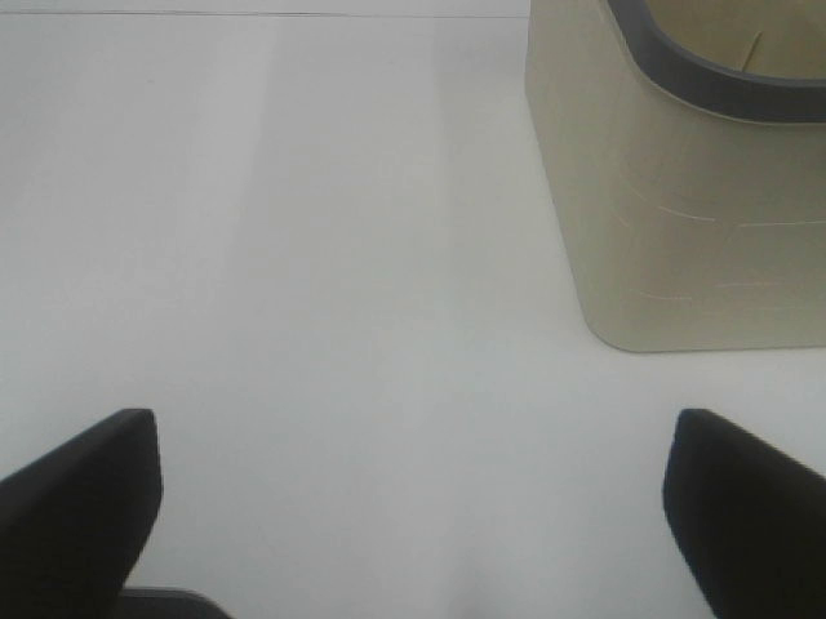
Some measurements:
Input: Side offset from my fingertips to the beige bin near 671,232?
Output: right 132 mm
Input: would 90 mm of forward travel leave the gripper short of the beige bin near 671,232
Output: yes
